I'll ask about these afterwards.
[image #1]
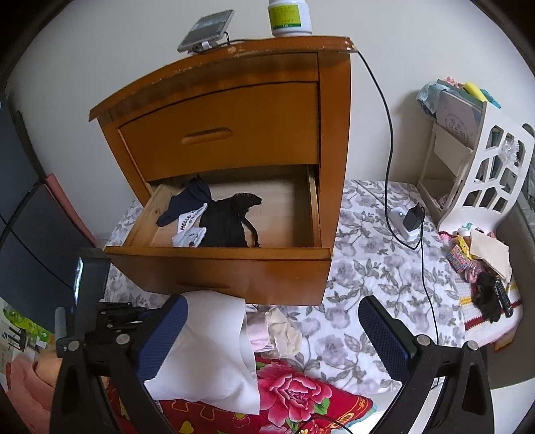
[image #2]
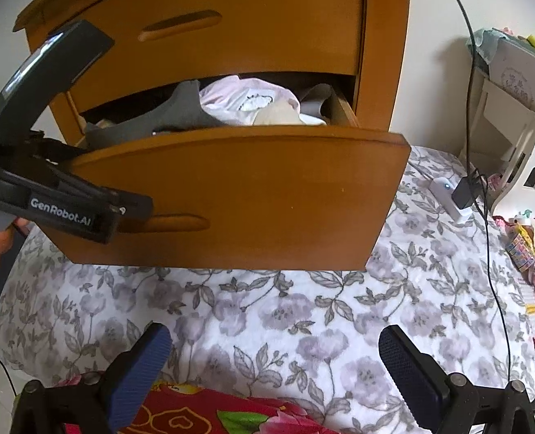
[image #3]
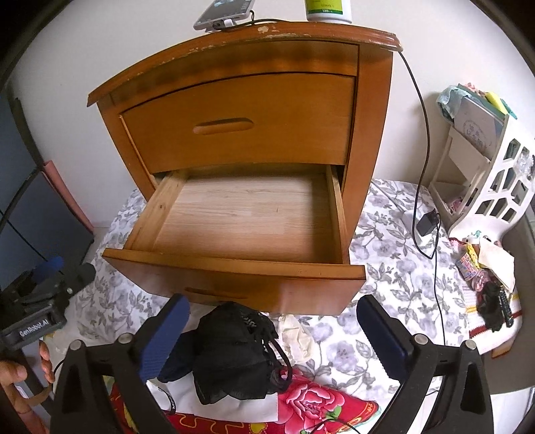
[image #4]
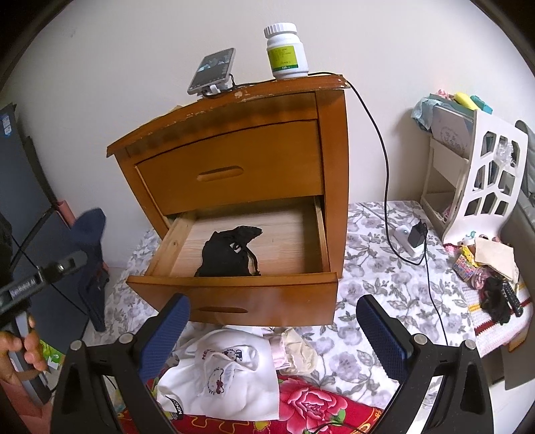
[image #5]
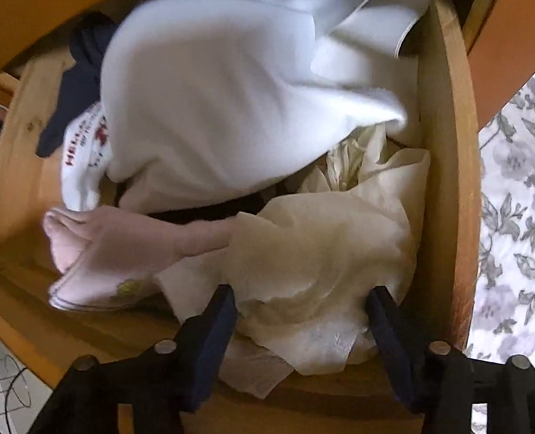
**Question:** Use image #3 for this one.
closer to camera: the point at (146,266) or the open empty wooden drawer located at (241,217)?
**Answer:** The point at (146,266)

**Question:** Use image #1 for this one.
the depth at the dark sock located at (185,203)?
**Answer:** Roughly 43.7 cm

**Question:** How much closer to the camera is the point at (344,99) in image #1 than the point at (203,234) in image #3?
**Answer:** 13.7 cm

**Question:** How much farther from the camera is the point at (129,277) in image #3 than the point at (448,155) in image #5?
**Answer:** 19.2 cm

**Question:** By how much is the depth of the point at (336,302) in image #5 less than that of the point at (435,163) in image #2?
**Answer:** 46.1 cm

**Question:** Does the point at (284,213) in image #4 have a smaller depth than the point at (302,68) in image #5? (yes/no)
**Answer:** No

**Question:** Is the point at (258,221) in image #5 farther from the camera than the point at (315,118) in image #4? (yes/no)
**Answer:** No

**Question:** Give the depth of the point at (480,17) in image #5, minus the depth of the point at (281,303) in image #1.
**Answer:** -24.6 cm

